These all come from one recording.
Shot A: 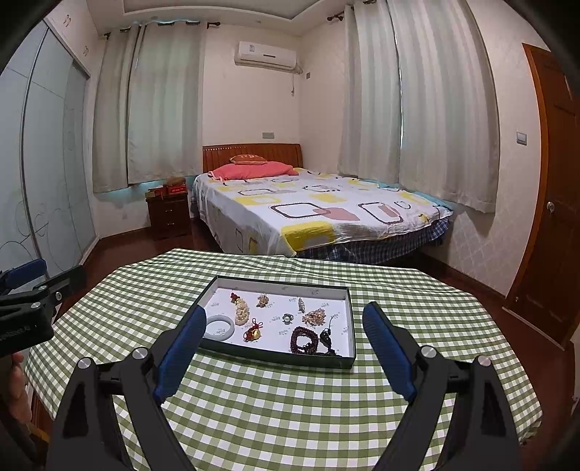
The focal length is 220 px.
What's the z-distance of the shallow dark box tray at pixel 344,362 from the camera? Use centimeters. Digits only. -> 32
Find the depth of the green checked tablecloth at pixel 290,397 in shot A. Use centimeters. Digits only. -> 28
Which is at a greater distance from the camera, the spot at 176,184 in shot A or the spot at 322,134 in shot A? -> spot at 322,134 in shot A
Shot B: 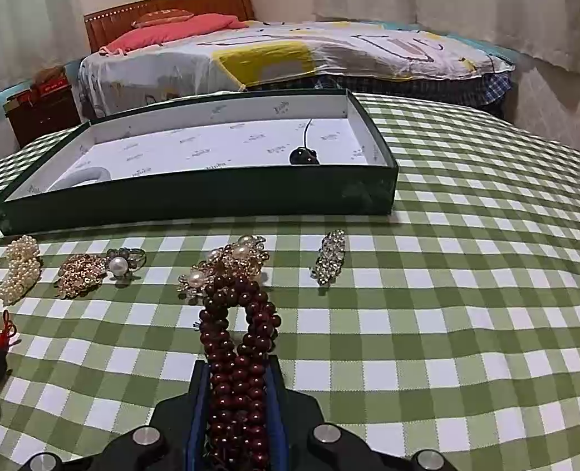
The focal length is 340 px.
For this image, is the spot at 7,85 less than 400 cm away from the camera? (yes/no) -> Yes
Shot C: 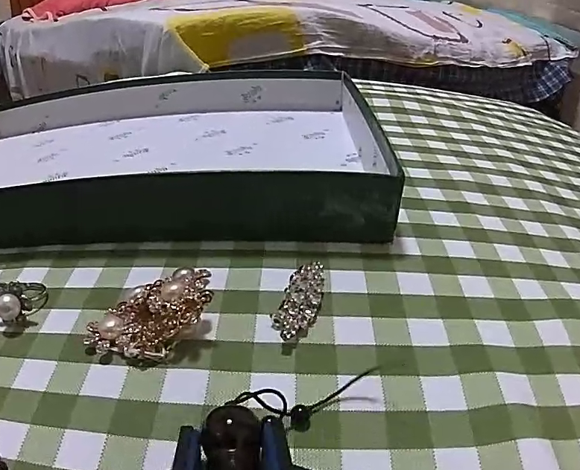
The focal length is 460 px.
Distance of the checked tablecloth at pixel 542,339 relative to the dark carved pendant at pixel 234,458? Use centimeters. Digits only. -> 13
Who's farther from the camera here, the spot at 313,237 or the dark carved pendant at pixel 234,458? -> spot at 313,237
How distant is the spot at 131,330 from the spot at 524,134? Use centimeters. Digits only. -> 39
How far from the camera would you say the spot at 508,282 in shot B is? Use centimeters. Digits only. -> 17
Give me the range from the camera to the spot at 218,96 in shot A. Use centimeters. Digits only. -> 215
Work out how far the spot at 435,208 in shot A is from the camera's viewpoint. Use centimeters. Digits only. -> 130
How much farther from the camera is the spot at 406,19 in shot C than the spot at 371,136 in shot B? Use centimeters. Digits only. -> 69
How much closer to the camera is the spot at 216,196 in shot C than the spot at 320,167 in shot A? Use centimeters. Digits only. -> 245
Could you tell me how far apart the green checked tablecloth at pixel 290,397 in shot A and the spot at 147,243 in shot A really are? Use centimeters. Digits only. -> 231
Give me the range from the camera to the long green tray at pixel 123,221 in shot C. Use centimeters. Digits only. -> 20
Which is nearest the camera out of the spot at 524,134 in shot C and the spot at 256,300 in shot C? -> spot at 256,300 in shot C
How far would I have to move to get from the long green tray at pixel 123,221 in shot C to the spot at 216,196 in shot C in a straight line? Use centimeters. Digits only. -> 5
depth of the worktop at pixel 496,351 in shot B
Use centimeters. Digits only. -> 13
